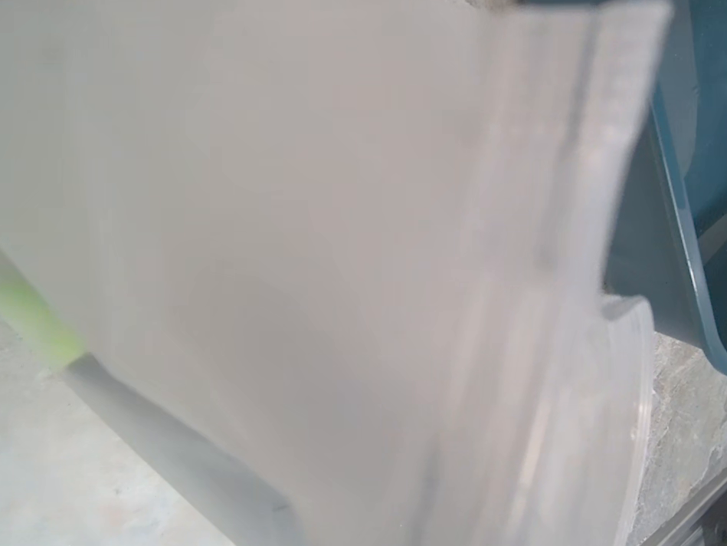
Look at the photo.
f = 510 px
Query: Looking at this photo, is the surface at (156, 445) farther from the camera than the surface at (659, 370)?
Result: No
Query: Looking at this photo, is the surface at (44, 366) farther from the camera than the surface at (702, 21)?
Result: No
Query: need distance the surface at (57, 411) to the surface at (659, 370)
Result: 31.7cm
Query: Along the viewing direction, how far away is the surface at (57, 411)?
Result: 17.4cm
